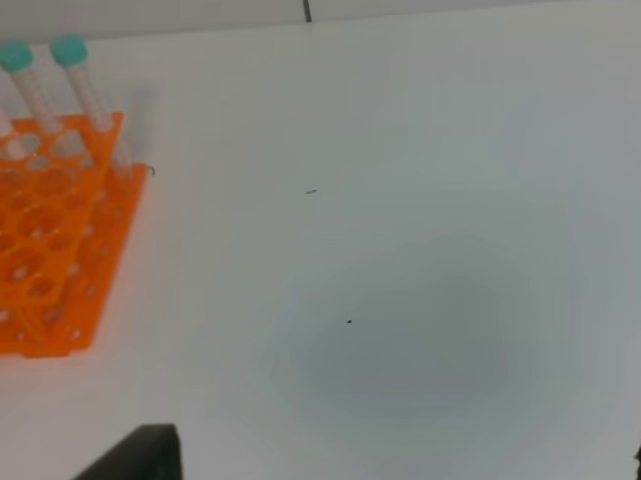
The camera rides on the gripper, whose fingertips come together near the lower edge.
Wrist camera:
Query: Range to the rack at (x=41, y=255)? Answer in a sentence.
Result: That's 456 mm.
Query: Determine if the rack at (x=41, y=255) is positioned left of the end effector. (yes/no)
Result: Yes
